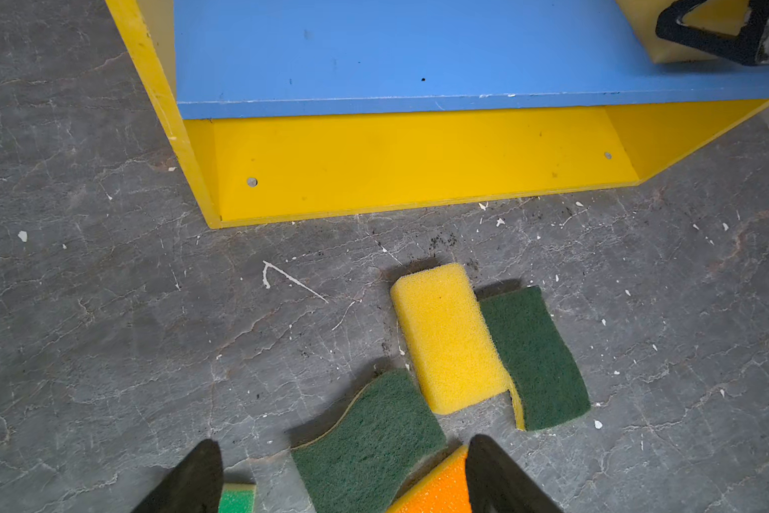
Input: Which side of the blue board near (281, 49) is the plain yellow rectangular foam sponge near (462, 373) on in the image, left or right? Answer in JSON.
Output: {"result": "right"}
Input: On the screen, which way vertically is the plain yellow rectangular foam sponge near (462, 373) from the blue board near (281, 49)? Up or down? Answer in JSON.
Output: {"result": "down"}
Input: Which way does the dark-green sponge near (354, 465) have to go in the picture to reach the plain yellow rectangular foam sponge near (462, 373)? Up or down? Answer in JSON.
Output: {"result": "up"}
